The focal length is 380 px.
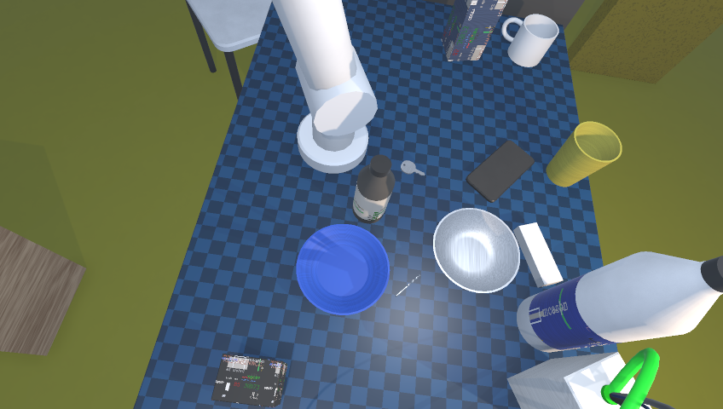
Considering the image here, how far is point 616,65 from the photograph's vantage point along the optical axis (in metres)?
1.843

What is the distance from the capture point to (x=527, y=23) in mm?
832

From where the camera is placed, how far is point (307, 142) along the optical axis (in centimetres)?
66.7

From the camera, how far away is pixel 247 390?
44.7cm

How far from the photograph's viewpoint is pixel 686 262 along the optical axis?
363 millimetres

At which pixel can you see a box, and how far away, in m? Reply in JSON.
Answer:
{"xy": [250, 381], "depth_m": 0.452}

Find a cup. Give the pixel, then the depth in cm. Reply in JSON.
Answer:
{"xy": [576, 160], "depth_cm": 64.5}

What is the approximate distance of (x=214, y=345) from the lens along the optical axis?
21.42 inches

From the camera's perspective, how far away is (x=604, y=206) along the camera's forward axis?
5.152ft

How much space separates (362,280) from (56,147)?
1470 mm

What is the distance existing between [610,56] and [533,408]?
74.24 inches

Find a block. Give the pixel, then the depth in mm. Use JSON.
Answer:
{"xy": [537, 255], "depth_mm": 633}

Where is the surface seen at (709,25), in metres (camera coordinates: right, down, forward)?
(1.490, -0.764, 1.611)

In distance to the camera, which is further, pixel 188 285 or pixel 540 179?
pixel 540 179

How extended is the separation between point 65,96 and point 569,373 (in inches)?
75.89

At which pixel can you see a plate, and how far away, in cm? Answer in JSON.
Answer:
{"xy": [343, 269], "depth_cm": 60.7}

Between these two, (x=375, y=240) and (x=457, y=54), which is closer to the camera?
(x=375, y=240)

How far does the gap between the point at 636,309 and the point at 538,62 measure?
25.61 inches

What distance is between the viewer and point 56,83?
1.558 m

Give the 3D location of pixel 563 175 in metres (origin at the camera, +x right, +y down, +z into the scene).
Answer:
(0.371, -0.054, 0.692)
